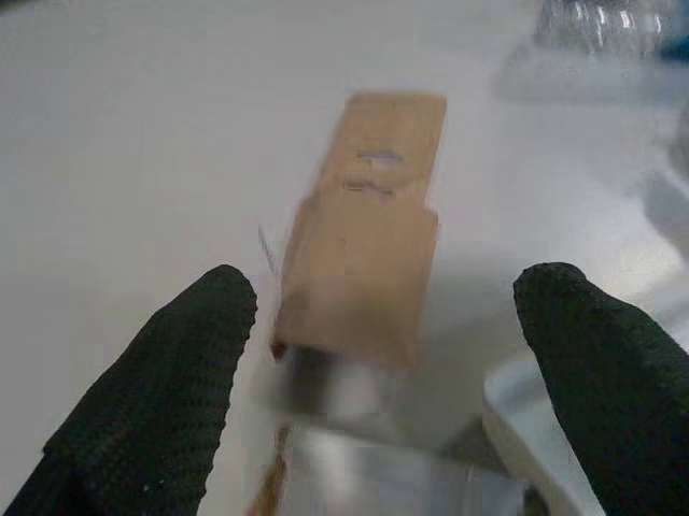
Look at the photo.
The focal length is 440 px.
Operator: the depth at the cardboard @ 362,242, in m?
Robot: 0.188 m
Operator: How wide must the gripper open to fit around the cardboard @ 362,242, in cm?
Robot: 6.5 cm
